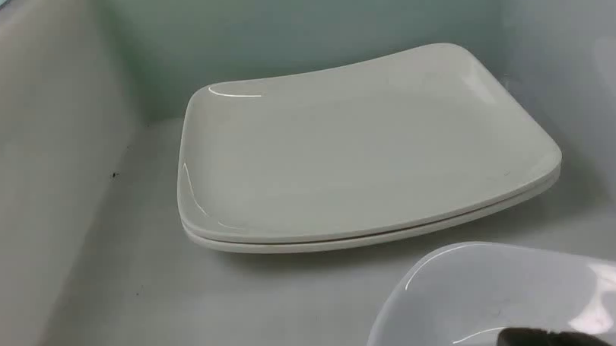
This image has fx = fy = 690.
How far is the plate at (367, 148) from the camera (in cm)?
44.5
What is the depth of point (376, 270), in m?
0.392
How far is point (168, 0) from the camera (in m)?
0.562
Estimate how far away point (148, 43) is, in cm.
58.1
